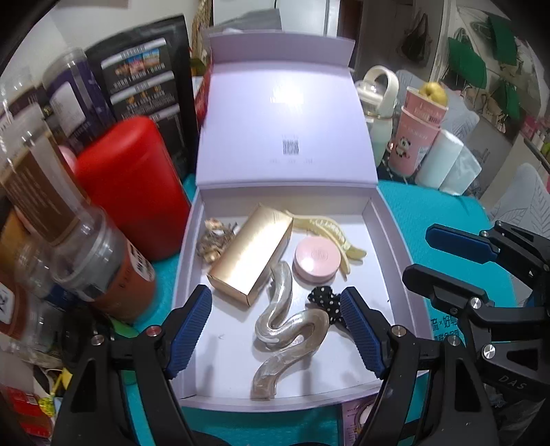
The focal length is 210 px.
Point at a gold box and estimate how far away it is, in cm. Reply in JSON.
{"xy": [239, 273], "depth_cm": 18.6}
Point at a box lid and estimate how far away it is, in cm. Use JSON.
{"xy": [285, 119], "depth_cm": 23.9}
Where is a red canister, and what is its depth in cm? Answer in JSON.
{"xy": [127, 172], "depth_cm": 14.3}
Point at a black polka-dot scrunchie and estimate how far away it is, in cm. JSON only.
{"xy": [321, 296], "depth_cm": 18.8}
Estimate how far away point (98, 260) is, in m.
0.122
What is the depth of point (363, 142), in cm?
24.2
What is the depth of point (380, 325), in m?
0.077
